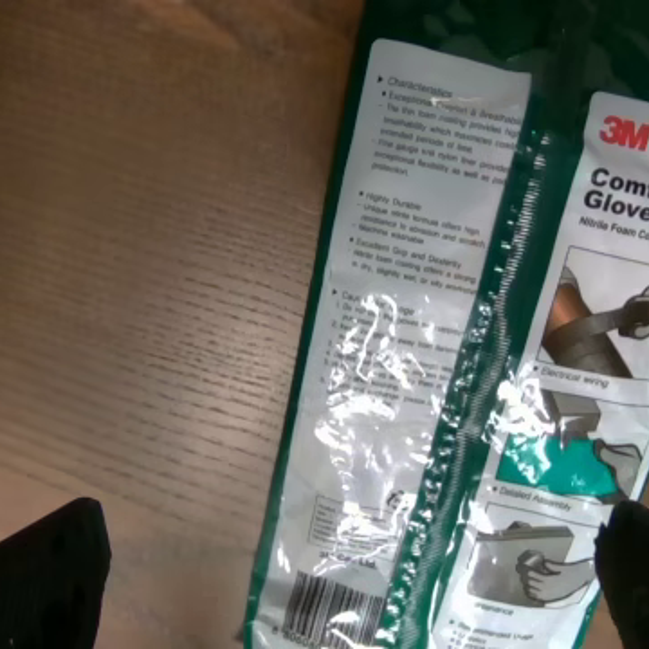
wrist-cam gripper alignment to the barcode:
left: 0.6 cm, then down: 13.0 cm
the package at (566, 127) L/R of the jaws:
right
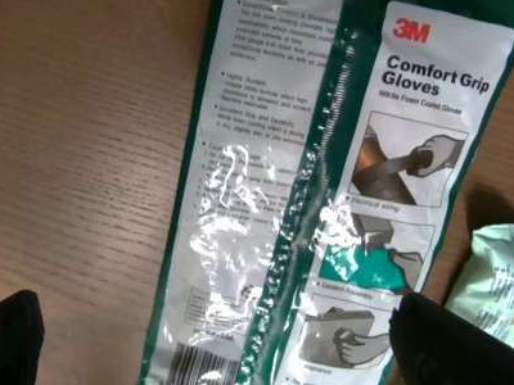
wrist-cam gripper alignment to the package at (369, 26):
right: 6.7 cm, then up: 4.8 cm
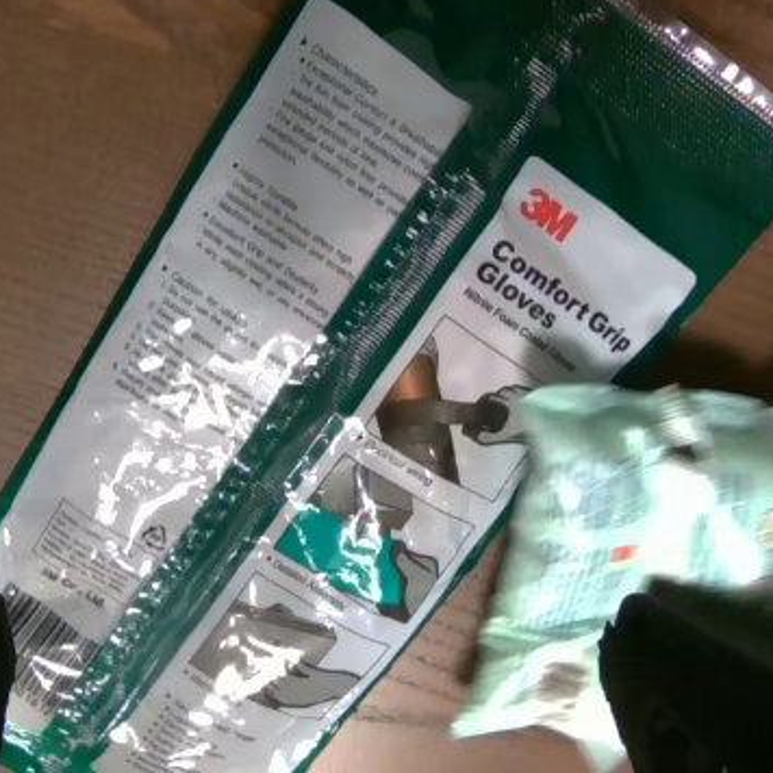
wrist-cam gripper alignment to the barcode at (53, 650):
left: 8.5 cm, then down: 11.6 cm
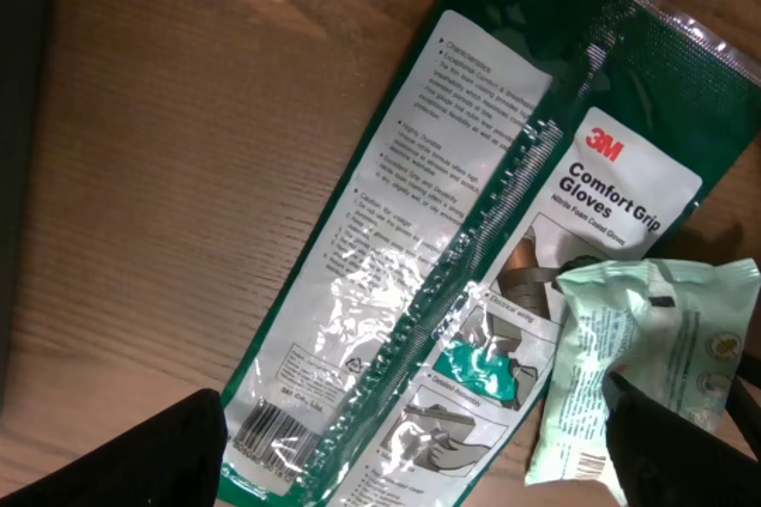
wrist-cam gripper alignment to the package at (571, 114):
right: 6.4 cm, then up: 4.2 cm
